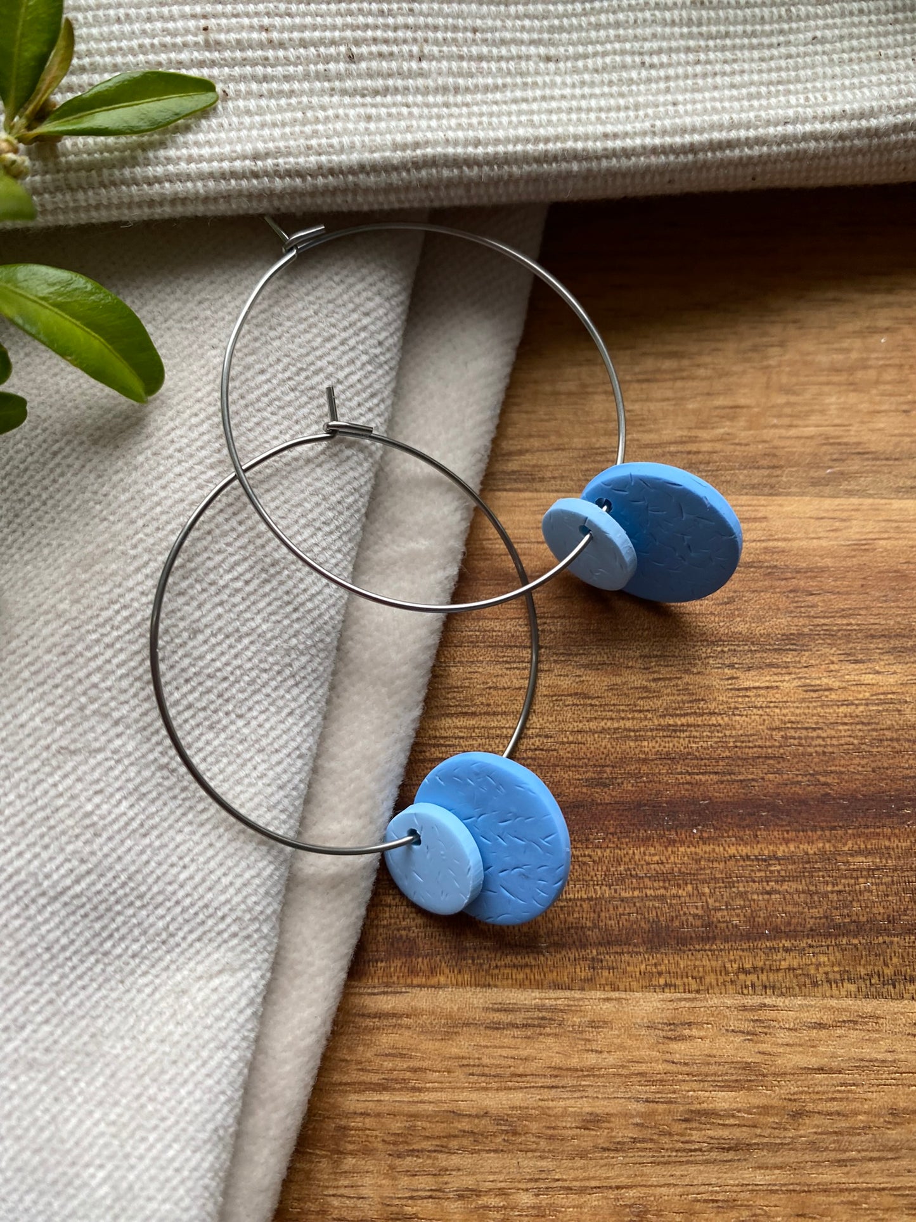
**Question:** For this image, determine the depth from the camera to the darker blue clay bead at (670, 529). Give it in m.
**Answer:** approx. 0.153 metres

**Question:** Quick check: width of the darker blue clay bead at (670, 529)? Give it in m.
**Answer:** approx. 0.016 metres

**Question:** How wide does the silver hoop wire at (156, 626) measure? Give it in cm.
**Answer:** approx. 3.9 centimetres

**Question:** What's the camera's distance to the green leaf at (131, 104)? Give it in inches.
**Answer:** approx. 5.7 inches

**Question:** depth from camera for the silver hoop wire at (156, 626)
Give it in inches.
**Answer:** approx. 5.8 inches

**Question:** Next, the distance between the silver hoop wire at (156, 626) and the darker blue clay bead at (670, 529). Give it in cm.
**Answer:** approx. 5.2 centimetres

